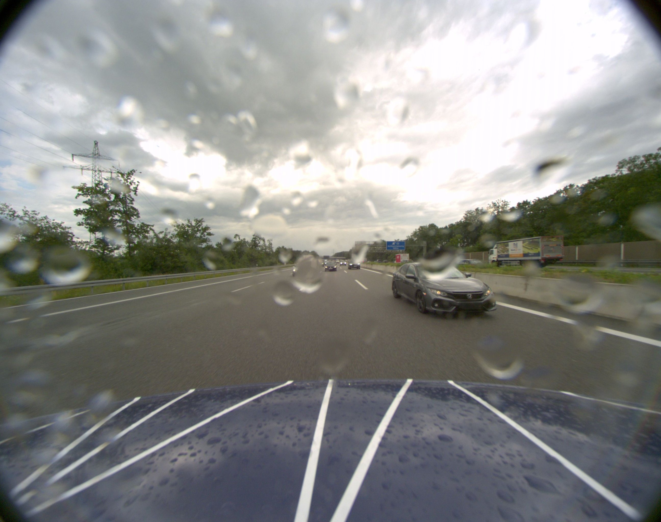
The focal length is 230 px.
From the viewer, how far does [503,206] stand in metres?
54.7

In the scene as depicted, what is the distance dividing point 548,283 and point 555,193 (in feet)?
219

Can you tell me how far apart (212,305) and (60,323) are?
13.6ft

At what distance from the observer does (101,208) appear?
23134mm

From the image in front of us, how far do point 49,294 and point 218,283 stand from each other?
8959 millimetres

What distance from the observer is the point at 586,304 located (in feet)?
20.0

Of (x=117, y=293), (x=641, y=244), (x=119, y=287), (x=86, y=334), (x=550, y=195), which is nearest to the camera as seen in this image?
(x=86, y=334)

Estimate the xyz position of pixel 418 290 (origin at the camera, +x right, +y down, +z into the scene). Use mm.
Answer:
(3233, 1003, 8679)

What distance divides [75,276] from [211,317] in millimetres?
19542

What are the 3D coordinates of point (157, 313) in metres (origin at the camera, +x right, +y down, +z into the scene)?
(-6.10, 1.75, 8.14)

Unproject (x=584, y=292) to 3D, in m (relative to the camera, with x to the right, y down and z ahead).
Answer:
(6.71, 0.76, 6.16)

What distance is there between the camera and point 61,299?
12344 millimetres

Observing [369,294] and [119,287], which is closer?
[369,294]

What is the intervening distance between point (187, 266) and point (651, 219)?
56.5 meters

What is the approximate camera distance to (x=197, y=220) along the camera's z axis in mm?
39651

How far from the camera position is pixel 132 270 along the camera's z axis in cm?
2328

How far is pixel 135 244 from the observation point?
2778 centimetres

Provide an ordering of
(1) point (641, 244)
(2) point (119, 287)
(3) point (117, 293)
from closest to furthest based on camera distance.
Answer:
1. (3) point (117, 293)
2. (2) point (119, 287)
3. (1) point (641, 244)

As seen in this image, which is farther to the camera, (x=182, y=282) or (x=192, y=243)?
(x=192, y=243)

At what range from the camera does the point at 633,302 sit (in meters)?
5.16

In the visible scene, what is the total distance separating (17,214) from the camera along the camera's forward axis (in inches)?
955

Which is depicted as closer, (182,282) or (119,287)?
(119,287)

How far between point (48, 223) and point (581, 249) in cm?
6651
